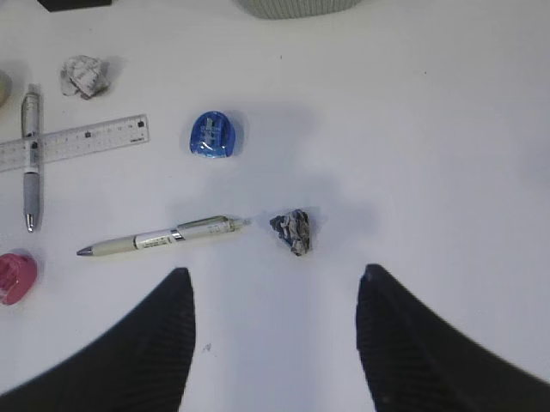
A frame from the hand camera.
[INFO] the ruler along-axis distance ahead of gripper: 286 millimetres.
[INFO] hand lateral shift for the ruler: 132 millimetres left.
